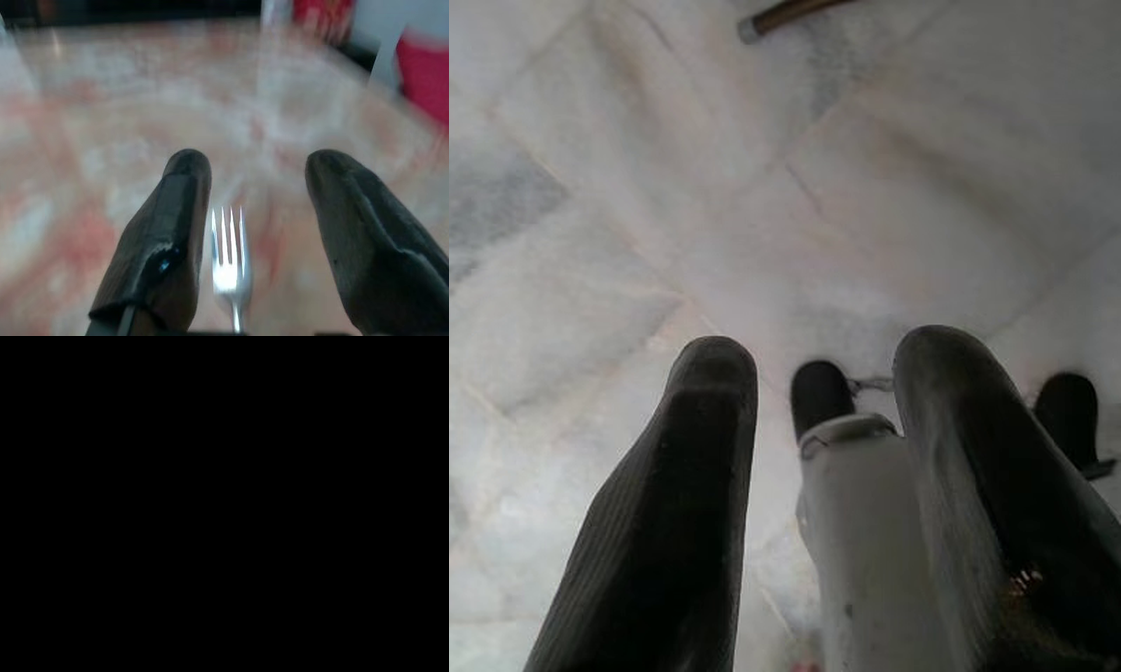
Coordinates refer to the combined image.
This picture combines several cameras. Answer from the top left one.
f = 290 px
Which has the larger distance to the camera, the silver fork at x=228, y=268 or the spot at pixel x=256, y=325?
silver fork at x=228, y=268

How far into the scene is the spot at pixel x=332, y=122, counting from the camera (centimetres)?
30.9

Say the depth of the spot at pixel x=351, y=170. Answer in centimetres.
7.9

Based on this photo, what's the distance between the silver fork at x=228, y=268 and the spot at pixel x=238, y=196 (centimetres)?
6.5

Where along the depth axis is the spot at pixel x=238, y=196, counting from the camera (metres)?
0.221

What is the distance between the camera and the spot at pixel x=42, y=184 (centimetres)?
23.9

